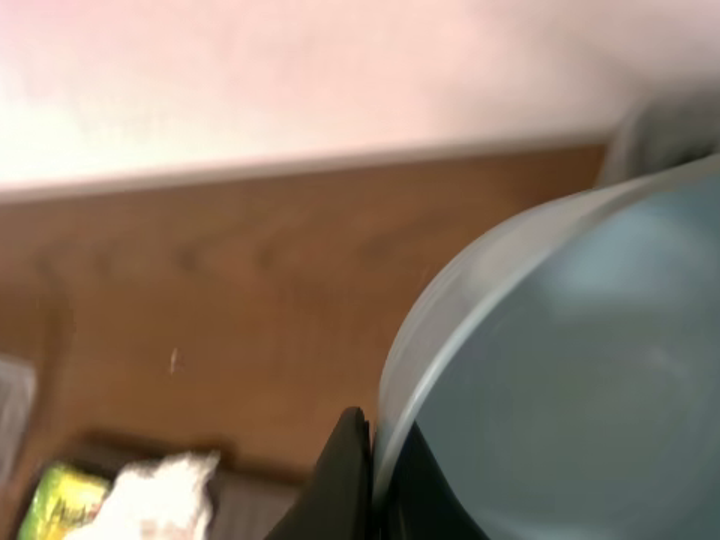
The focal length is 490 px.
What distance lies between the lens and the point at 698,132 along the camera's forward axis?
32.7cm

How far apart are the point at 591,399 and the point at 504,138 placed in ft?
1.166

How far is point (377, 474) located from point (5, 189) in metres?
0.721

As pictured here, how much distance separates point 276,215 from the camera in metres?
0.492

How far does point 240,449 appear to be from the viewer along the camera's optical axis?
1.343 ft

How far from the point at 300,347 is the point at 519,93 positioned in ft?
0.917

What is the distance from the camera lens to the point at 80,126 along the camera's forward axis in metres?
0.479

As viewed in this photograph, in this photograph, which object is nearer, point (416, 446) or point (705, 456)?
point (416, 446)

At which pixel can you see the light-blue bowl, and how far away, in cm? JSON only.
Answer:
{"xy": [636, 345], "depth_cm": 12.4}

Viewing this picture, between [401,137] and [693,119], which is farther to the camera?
[401,137]

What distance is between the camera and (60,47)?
38.4 cm

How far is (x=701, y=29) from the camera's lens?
32.0 cm

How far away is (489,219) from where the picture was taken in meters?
0.424

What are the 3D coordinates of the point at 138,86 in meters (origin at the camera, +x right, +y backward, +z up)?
(-0.191, -0.417, 0.159)

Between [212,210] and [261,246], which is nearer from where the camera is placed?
[261,246]

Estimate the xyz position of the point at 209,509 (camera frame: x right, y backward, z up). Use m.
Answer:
(-0.120, -0.385, -0.190)

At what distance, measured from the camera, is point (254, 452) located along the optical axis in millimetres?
405

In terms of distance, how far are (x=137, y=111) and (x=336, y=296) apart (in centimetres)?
25.3
